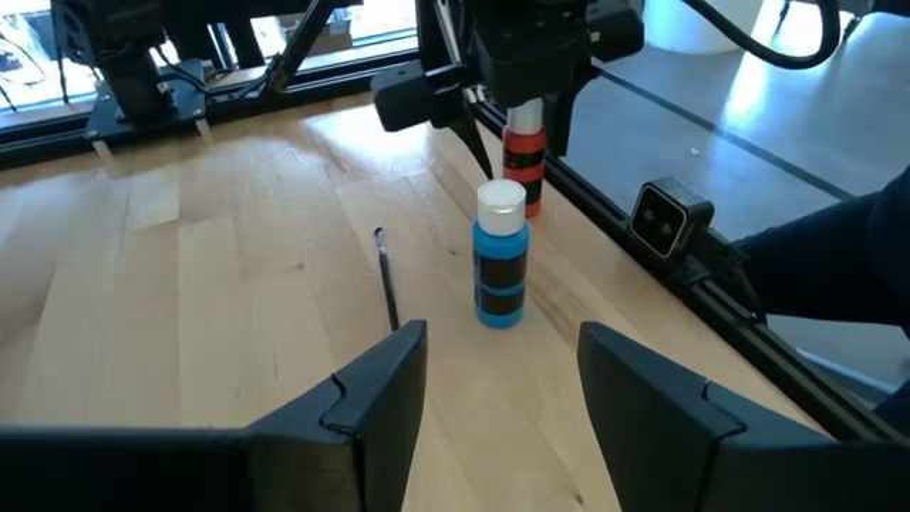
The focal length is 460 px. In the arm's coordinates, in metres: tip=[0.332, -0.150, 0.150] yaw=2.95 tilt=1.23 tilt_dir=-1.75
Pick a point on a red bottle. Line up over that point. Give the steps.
Red bottle: pixel (523, 152)
Spot straight below the gripper: below the picture
Error right in the picture ≈ 0.036 m
Error up in the picture ≈ 0.257 m
Picture right, in the arm's axes = (cos(yaw), sin(yaw)) = (cos(2.95), sin(2.95)) = (-0.982, 0.190)
Picture up, in the arm's axes = (-sin(yaw), cos(yaw)) = (-0.190, -0.982)
Move = error right * picture right + error up * picture up = 0.036 * (-0.982, 0.190) + 0.257 * (-0.190, -0.982) = (-0.084, -0.246) m
New position = tip + move = (0.332, -0.150) + (-0.084, -0.246) = (0.248, -0.396) m
Distance to move = sqrt((-0.084)^2 + (-0.246)^2) = 0.260 m
Lined up before moving (within 0.02 m)? 0.260 >= 0.02, so no
